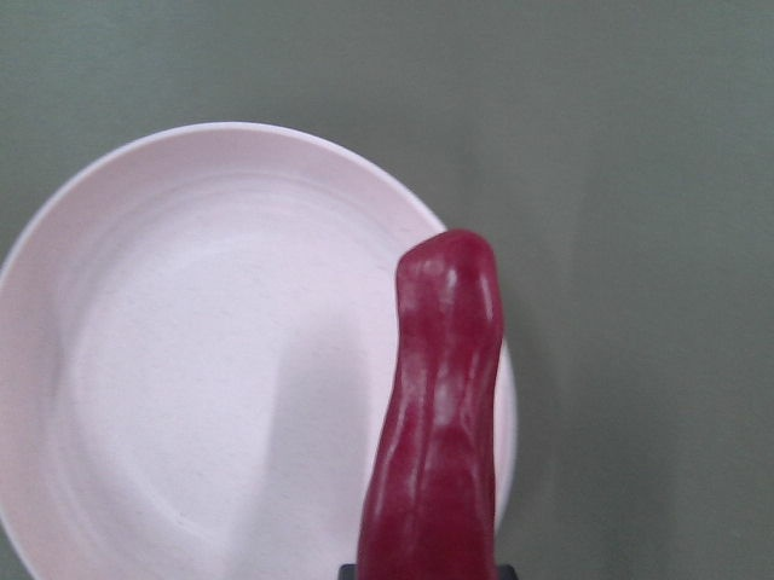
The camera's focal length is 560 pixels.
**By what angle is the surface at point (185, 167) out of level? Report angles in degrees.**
40

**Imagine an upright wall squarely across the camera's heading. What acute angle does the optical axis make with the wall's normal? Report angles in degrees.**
82

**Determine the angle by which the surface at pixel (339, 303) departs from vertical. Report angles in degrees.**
88

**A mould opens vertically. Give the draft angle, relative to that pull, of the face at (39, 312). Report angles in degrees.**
69

